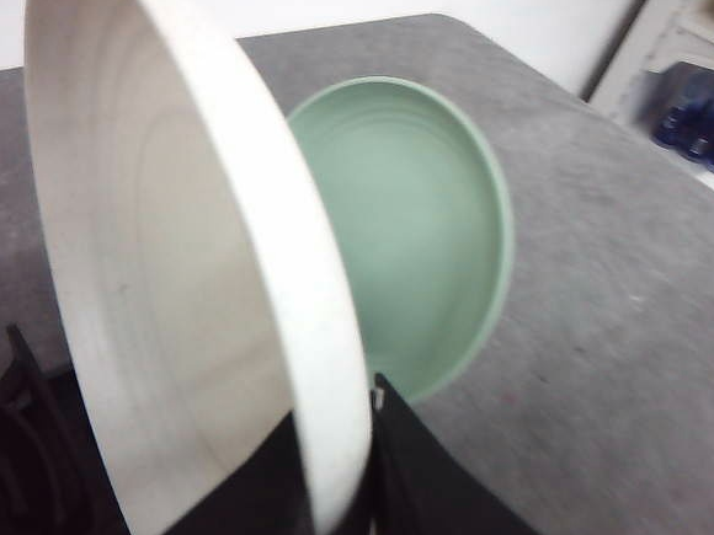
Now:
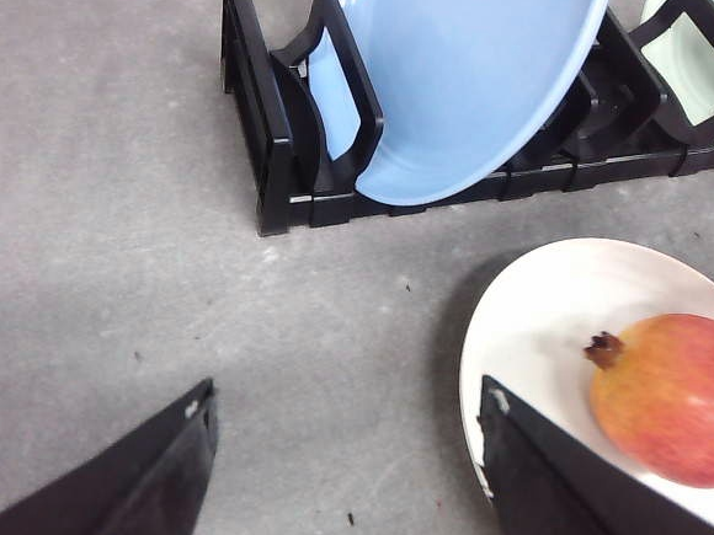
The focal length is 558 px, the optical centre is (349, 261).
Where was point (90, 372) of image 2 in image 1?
out of view
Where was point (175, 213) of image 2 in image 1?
out of view
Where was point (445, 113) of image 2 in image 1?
out of view
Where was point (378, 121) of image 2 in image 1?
out of view
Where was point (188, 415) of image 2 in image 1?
on the gripper
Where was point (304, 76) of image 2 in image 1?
out of view
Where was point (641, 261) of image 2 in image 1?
out of view
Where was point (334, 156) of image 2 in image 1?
out of view
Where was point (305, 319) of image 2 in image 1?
out of view
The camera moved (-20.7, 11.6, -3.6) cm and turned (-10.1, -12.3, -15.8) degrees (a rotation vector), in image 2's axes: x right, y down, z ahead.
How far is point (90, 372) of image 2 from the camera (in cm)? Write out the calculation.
In image 1: out of view, so can't triangulate
Estimated depth ≈ 26.4 cm
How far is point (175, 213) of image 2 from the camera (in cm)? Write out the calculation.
In image 1: out of view, so can't triangulate
Estimated depth ≈ 31.3 cm
